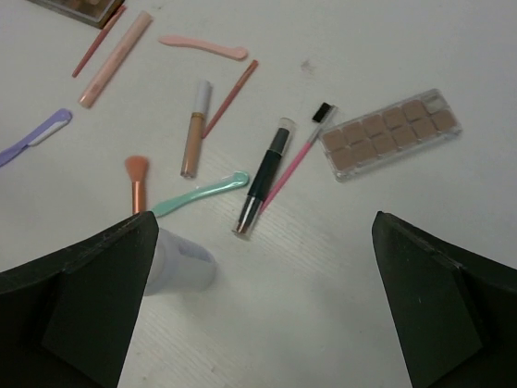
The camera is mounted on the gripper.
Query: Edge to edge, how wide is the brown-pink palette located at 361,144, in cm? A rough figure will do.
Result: 5
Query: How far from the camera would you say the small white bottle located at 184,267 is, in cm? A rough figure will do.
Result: 25
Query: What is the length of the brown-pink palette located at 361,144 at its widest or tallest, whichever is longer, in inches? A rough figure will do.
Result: 5
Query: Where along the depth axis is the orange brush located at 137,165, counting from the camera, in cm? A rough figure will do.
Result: 36
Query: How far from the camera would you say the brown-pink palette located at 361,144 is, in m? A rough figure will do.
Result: 0.35
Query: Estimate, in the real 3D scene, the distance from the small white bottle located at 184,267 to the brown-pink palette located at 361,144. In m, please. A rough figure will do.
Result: 0.20
